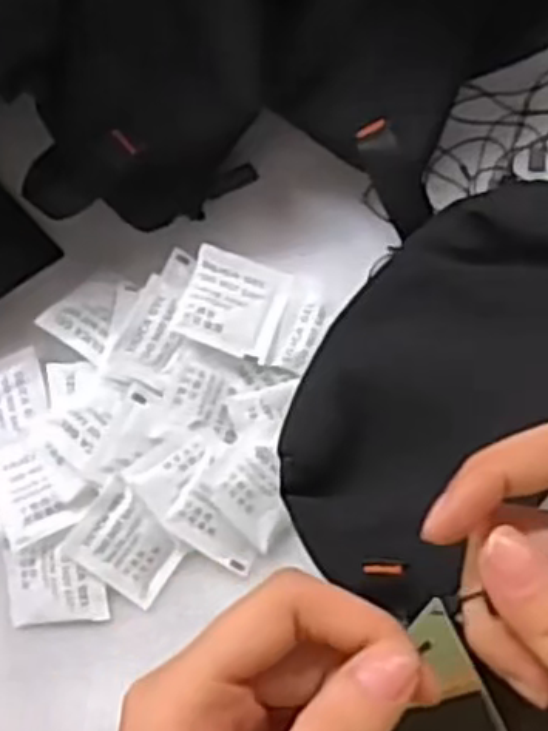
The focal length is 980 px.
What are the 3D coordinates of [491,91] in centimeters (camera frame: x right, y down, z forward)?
(9.3, -11.6, 42.9)

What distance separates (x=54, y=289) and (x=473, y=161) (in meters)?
0.19

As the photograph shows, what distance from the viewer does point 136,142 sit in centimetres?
39.5

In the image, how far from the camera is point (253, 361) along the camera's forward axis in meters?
0.40

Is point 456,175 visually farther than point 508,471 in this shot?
Yes

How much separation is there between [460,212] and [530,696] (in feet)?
0.67

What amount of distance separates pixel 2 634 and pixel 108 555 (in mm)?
57

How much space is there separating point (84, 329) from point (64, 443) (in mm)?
49

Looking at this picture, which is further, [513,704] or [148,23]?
[148,23]

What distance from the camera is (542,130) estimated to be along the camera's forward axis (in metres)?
0.42

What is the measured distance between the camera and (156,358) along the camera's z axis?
0.40 m

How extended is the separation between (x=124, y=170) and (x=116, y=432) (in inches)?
4.07

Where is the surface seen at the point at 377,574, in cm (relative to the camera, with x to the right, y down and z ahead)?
(3.4, 7.0, 32.3)

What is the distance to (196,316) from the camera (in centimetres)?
39.7

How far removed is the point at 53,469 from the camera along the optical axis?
401 millimetres

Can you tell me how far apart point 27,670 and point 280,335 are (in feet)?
0.56

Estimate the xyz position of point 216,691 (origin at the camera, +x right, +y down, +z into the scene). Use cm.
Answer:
(-1.4, 7.8, 23.0)

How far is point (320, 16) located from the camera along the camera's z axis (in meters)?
0.40

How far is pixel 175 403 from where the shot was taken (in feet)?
1.30

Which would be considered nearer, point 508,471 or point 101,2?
point 508,471

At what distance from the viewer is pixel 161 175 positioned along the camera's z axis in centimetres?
40.2
